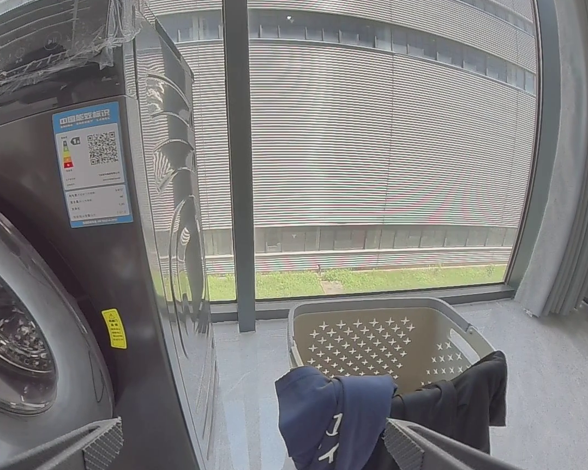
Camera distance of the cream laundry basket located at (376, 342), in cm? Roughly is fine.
65 cm
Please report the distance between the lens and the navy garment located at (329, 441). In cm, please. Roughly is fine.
33 cm
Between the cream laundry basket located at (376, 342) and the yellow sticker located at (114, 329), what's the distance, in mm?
576 mm
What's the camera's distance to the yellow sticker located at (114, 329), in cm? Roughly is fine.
26 cm
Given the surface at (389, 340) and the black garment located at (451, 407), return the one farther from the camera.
the surface at (389, 340)
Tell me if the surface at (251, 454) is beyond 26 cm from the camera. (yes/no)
yes
